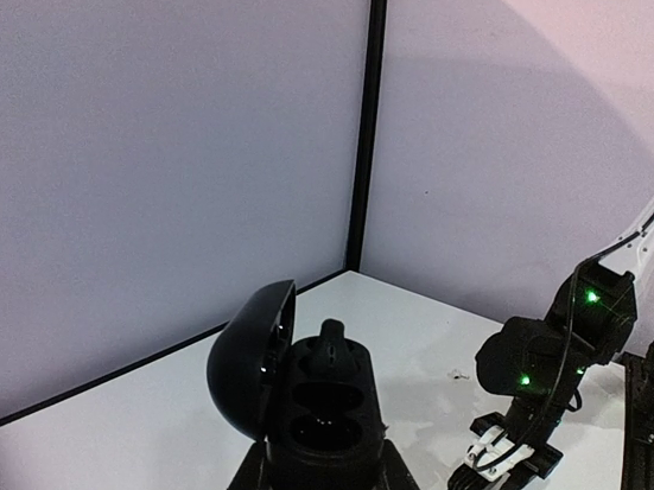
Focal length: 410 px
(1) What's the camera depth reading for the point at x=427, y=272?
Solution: 98.1 cm
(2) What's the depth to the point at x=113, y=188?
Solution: 51.4 cm
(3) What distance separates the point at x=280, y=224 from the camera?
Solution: 83.9 cm
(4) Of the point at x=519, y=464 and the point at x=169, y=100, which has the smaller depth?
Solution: The point at x=519, y=464
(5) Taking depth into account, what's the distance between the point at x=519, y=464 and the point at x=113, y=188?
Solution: 61.0 cm
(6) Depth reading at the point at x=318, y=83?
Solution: 80.3 cm
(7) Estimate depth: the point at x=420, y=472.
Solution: 44.9 cm
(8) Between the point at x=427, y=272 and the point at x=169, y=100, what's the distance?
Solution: 70.7 cm
